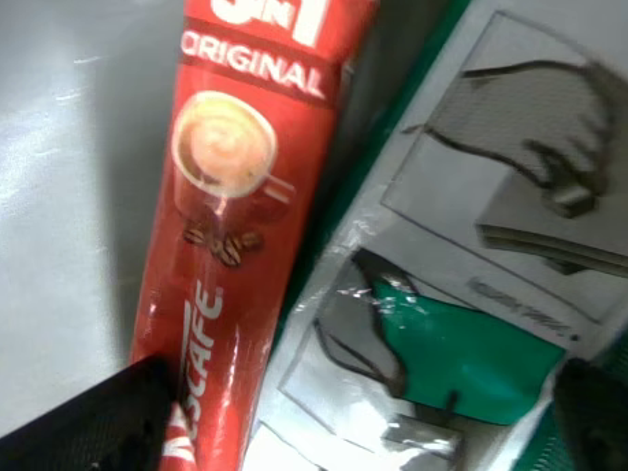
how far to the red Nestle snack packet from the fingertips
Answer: 71 mm.
